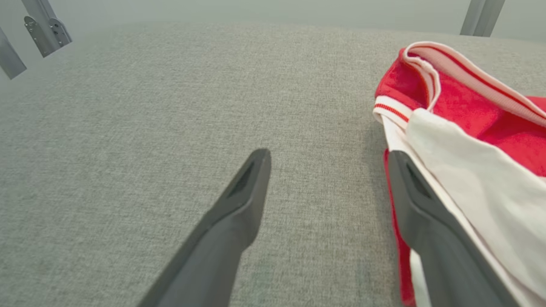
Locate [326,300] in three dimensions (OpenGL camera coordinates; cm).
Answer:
(2.5, -6.8, -13.6)

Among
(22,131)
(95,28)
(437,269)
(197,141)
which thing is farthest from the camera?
(95,28)

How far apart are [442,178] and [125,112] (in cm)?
22.9

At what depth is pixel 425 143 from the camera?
13.3 cm

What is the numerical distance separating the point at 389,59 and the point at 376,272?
0.705 feet

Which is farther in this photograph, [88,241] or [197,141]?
[197,141]

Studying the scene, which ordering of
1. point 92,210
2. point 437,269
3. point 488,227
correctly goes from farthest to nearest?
1. point 92,210
2. point 488,227
3. point 437,269

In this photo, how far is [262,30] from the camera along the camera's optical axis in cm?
34.7

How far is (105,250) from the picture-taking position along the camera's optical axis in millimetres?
165

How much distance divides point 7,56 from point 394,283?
34.42 inches

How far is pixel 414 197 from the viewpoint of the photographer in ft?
0.25

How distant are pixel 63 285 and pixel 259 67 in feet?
0.69

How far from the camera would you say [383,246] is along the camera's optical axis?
148mm

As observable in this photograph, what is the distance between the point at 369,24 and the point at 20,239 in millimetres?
658

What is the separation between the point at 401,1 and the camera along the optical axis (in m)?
0.58

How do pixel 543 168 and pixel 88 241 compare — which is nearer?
pixel 543 168

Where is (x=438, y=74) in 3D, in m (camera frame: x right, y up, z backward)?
(0.094, 0.045, -0.156)

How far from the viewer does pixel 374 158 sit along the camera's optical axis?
0.613 ft

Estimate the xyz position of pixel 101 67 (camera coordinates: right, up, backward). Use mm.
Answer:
(-166, 85, -309)

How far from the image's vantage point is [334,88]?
0.24 meters

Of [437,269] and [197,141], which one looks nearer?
[437,269]

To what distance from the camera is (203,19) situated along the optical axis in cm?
69.4

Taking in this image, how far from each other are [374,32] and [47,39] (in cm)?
83.3
